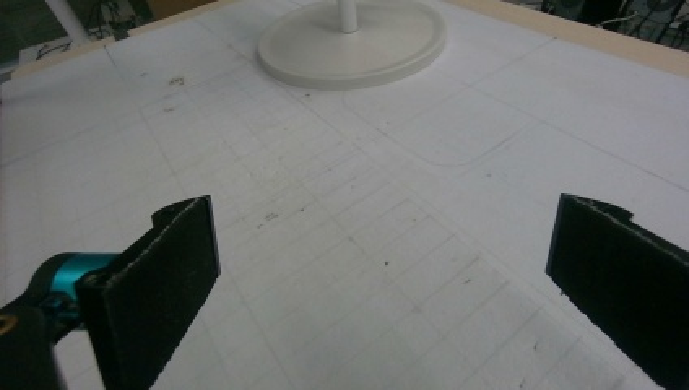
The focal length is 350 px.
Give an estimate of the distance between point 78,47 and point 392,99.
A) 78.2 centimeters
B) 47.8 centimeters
B
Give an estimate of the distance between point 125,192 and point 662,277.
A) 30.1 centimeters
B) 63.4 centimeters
A
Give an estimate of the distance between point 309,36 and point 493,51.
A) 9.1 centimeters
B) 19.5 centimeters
B
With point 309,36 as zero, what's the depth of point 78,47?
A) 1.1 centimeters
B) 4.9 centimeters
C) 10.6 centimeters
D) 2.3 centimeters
C
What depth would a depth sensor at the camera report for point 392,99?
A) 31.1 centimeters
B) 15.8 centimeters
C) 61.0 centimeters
A
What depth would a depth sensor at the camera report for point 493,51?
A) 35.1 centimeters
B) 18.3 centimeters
A
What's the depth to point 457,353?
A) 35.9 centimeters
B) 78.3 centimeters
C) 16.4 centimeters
C
